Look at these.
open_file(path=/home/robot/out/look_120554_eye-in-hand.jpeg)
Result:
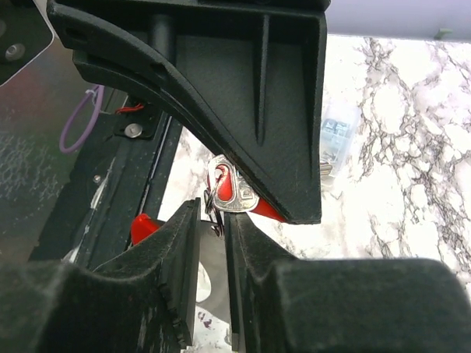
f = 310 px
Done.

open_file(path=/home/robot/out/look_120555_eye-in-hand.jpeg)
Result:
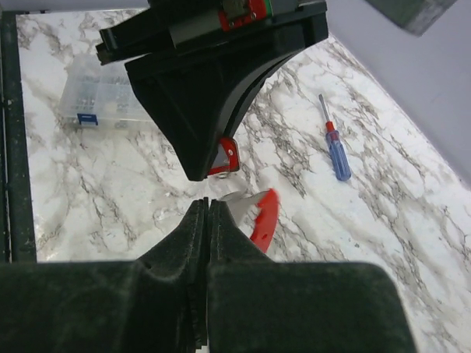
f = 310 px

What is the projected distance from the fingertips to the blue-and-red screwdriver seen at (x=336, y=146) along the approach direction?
29 cm

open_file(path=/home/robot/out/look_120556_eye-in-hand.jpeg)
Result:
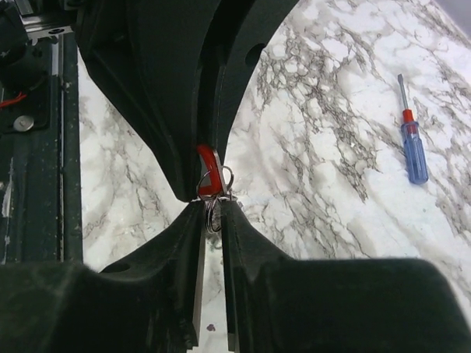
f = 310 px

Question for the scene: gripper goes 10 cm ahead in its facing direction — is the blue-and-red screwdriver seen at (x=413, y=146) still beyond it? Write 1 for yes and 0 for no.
1

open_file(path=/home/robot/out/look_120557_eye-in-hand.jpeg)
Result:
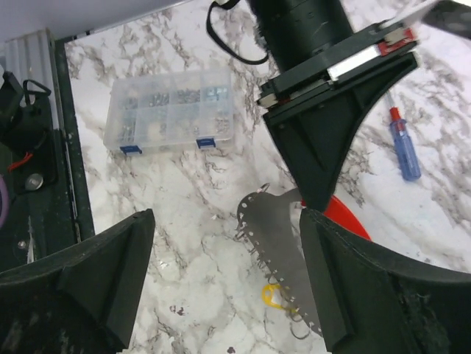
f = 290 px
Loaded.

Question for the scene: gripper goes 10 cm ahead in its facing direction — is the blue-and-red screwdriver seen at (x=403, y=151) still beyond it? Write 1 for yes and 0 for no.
1

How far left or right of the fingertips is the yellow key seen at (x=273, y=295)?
Right: 5 cm

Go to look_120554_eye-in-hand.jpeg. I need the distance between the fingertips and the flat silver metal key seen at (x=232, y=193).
3 cm

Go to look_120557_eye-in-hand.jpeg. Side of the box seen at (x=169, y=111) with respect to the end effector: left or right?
Left

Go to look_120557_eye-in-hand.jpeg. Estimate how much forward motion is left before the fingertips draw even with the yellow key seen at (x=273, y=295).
4 cm

